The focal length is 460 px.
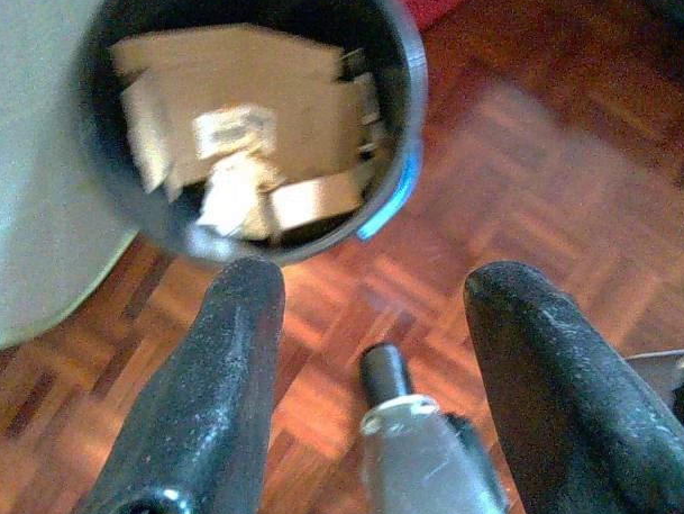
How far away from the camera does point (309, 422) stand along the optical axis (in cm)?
66.8

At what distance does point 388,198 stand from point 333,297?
12.28 inches

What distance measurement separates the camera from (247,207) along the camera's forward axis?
503 millimetres

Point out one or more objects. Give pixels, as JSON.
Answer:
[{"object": "black bin", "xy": [412, 88]}]

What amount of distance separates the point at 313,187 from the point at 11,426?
60.2cm

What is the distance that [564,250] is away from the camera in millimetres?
673

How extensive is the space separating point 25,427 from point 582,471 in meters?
0.823

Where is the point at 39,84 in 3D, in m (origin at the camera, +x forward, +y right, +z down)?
(0.379, -0.257, -0.146)

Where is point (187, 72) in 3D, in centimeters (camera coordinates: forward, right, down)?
(45.4, -15.7, -18.6)

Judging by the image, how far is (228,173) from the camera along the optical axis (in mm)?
502

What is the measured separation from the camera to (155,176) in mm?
466

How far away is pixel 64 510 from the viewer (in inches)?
26.06

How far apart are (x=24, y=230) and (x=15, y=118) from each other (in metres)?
0.126

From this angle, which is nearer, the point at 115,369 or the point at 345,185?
the point at 345,185

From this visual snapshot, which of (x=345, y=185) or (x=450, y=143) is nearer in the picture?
(x=345, y=185)

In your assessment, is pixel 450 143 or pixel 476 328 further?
pixel 450 143

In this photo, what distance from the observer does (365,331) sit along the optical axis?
67.4 centimetres

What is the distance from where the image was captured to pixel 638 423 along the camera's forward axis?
2.22 inches
